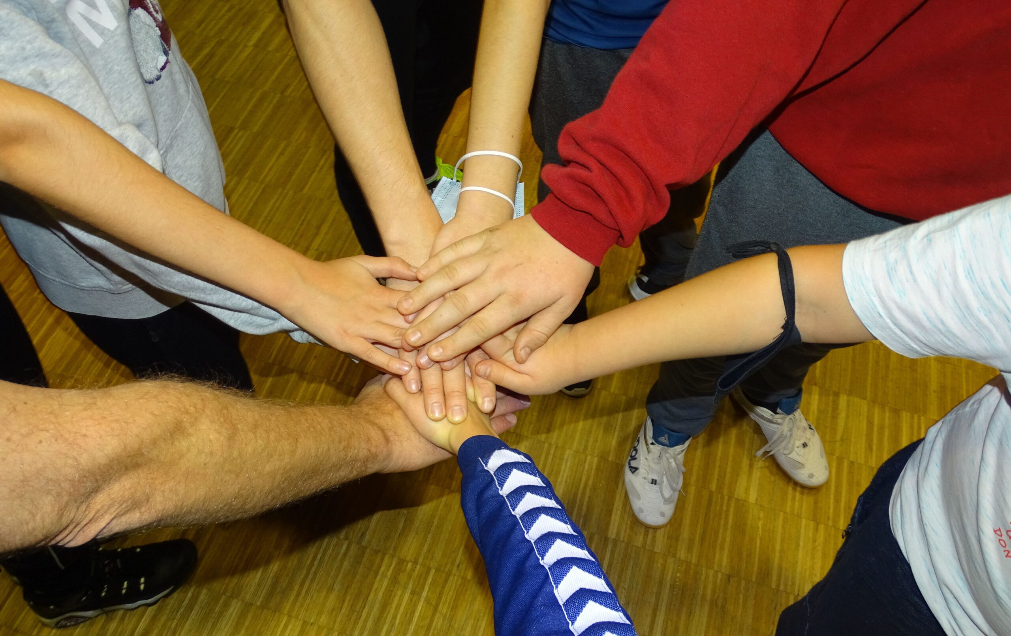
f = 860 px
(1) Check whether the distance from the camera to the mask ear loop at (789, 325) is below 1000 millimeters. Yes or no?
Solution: Yes.
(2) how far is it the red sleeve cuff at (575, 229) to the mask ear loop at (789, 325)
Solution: 231 millimeters.
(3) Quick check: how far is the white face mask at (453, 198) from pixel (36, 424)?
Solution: 551 millimeters.
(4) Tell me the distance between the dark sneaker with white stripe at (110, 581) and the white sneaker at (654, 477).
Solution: 757 millimeters.
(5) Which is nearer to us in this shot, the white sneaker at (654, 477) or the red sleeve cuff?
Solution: The red sleeve cuff.
